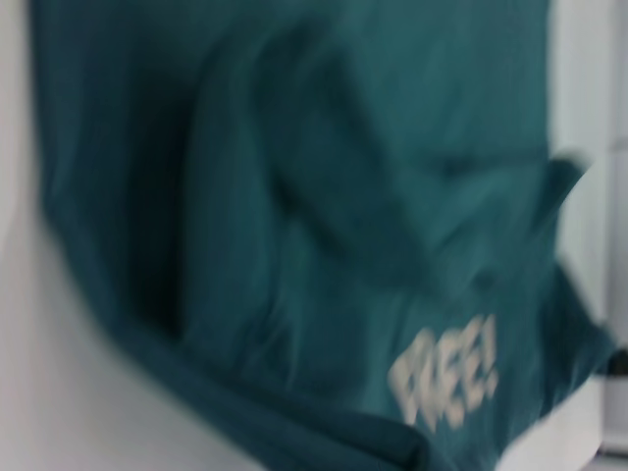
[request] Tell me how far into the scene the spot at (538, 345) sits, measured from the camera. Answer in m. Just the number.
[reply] 0.591
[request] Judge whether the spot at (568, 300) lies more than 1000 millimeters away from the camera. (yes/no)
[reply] No.
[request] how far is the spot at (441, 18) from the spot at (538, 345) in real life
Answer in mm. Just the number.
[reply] 346
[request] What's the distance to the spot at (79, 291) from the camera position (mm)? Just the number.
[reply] 230
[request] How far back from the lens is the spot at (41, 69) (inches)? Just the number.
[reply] 8.4
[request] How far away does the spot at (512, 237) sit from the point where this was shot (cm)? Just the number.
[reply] 51.9
